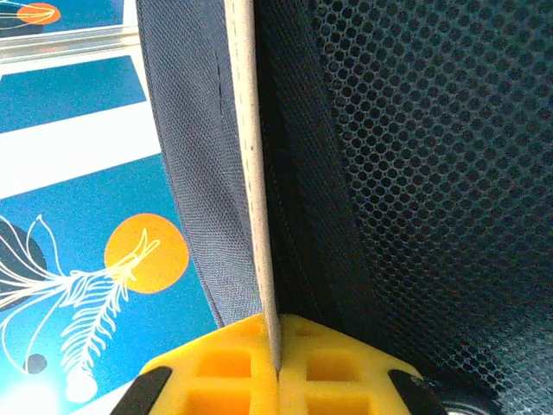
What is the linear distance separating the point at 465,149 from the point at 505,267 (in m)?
0.03

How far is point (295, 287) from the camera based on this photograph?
0.315ft

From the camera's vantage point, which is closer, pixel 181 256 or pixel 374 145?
pixel 374 145

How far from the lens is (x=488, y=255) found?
0.07 meters

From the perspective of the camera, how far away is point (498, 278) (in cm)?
7.0

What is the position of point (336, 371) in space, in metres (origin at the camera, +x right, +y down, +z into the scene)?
(0.013, 0.035, 0.071)

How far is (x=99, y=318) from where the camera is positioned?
2.120 feet

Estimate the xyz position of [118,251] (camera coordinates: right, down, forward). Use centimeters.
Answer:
(-30.7, 8.6, 66.4)

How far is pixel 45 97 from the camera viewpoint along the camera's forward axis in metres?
0.62

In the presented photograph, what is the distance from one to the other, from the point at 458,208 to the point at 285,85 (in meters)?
0.05

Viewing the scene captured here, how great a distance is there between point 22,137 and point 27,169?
58 mm

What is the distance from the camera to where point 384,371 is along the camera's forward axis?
0.06 m

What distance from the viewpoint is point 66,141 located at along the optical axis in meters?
0.64

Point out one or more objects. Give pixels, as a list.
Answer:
- pale strip (249, 173)

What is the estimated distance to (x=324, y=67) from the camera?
74 millimetres

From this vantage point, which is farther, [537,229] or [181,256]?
[181,256]

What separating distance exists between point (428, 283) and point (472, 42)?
1.97 inches

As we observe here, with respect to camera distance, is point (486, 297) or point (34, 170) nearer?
point (486, 297)
